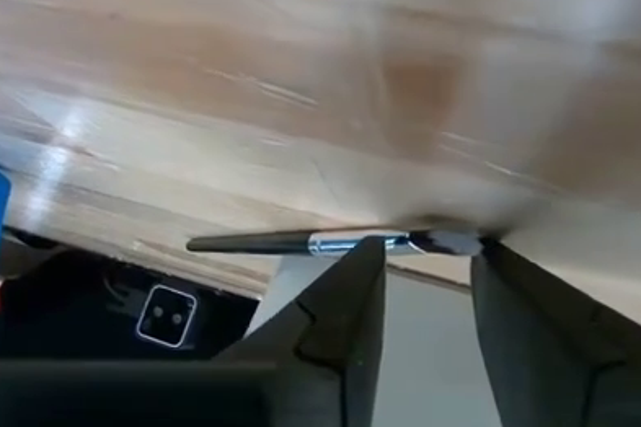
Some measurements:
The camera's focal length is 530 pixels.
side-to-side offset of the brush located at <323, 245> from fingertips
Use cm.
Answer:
Best guess: 2.6 cm left.
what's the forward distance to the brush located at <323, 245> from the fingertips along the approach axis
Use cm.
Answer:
3.2 cm ahead.
